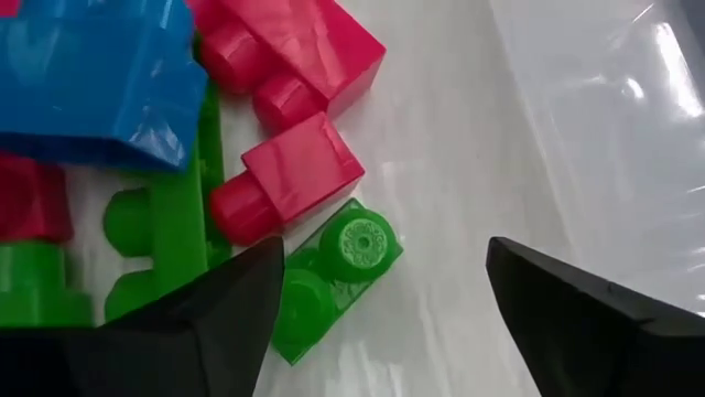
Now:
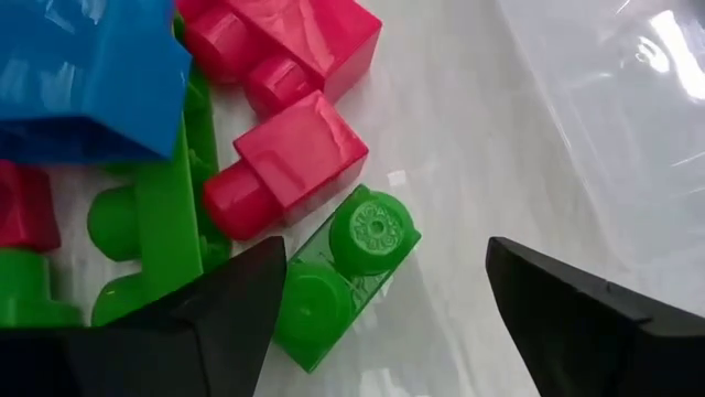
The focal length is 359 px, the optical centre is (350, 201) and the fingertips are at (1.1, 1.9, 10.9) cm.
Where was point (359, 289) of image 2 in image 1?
[343, 294]
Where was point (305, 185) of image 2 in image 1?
[305, 200]
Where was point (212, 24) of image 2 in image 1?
[226, 40]
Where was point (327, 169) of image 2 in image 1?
[326, 186]
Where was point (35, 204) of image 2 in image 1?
[52, 199]
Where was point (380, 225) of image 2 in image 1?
[366, 241]
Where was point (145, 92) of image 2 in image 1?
[166, 112]
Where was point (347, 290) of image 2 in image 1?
[332, 295]
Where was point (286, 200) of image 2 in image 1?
[286, 212]
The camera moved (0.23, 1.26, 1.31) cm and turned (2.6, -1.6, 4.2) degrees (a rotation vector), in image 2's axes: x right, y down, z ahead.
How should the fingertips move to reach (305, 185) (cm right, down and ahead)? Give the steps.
Match in image 1: (305, 200)
Lens distortion: small
Without the rotation = (305, 200) rotated by (-2.6, 1.6, -4.2) degrees = (316, 219)
Shift in y = 219 - 185 = 34 px
Pixels from centre = 219 - 201 = 18 px
Depth = (focal length * move down - pixels from centre * move ahead) / shift = (359 * 1.26 - 18 * 1.31) / 34 = (452.34 - 23.58) / 34 = 428.76 / 34 = 12.6 cm
Right of the camera = (x - centre x) * depth / focal length = (305 - 350) * 12.6 / 359 = -1.6 cm
Down from the camera = (y - centre y) * depth / focal length = (185 - 201) * 12.6 / 359 = -0.6 cm
Offset = (right, down, depth) - fingertips = (-1.6, -0.6, 12.6) - (1.1, 1.9, 10.9) = (-2.7, -2.5, 1.7) cm
Would closing now pinch that exact spot? no
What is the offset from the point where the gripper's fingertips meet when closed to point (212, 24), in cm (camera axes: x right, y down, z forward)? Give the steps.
Match in image 1: (226, 40)
Lens distortion: small
Without the rotation = (226, 40) rotated by (-2.6, 1.6, -4.2) degrees = (229, 69)
Shift in y = 69 - 24 = 45 px
Pixels from centre = 69 - 201 = -132 px
Depth = (focal length * move down - pixels from centre * move ahead) / shift = (359 * 1.26 - (-132) * 1.31) / 45 = (452.34 - (-172.92)) / 45 = 625.26 / 45 = 13.9 cm
Right of the camera = (x - centre x) * depth / focal length = (212 - 350) * 13.9 / 359 = -5.3 cm
Down from the camera = (y - centre y) * depth / focal length = (24 - 201) * 13.9 / 359 = -6.9 cm
Offset = (right, down, depth) - fingertips = (-5.3, -6.9, 13.9) - (1.1, 1.9, 10.9) = (-6.4, -8.8, 3.0) cm
Would closing now pinch that exact spot? no
